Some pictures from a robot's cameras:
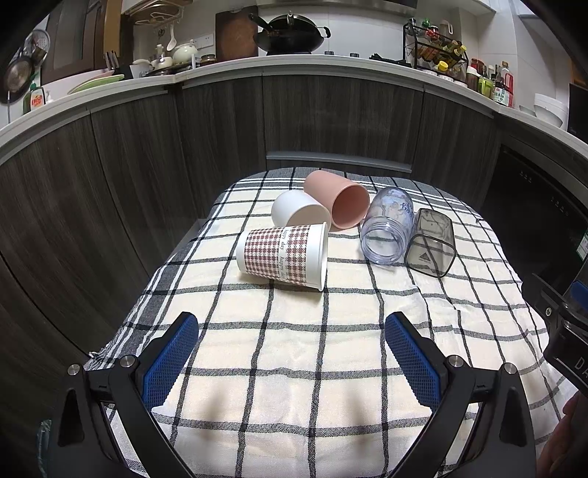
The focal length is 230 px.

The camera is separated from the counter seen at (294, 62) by 57.5 centimeters.
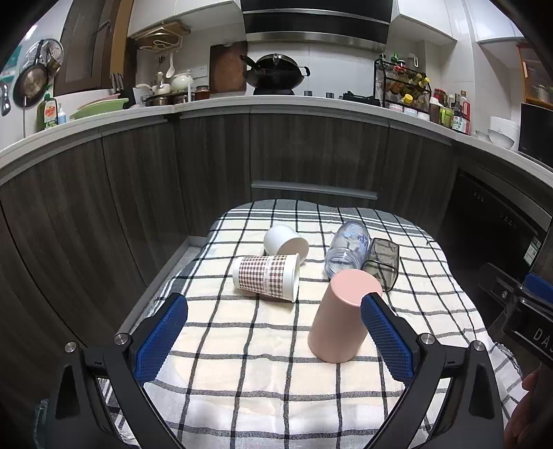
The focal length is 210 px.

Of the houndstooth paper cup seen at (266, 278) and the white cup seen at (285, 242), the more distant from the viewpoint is the white cup.
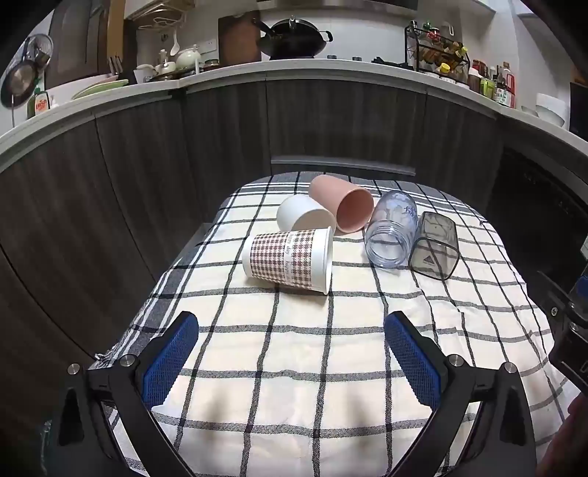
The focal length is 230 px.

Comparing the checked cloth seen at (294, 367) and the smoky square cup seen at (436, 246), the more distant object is the smoky square cup.
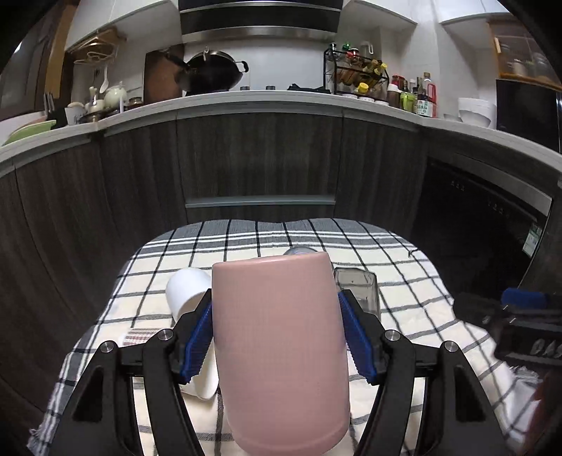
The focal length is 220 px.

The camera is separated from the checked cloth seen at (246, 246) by 40.9 centimeters.
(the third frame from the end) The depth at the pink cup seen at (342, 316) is 19.0 centimeters.
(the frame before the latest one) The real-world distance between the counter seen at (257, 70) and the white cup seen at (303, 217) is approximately 70.1 centimeters.
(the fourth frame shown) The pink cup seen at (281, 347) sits 7.6 centimeters from the camera.
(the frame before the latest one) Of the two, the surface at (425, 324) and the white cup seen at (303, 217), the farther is the white cup seen at (303, 217).
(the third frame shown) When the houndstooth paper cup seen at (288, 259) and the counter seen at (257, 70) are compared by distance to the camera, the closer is the houndstooth paper cup.
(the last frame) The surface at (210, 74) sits 68.9 centimeters from the camera.
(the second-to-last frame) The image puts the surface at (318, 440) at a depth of 13.0 centimeters.
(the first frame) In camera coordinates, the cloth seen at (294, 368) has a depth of 18.1 centimeters.
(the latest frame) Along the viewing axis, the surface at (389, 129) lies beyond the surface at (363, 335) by 61.8 centimeters.
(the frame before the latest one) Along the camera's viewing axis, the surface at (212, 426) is 13.7 centimeters out.
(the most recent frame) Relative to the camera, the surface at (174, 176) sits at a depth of 72.2 centimeters.
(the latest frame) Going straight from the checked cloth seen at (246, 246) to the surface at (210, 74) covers 79.7 centimeters.
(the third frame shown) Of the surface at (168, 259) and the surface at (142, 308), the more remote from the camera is the surface at (168, 259).
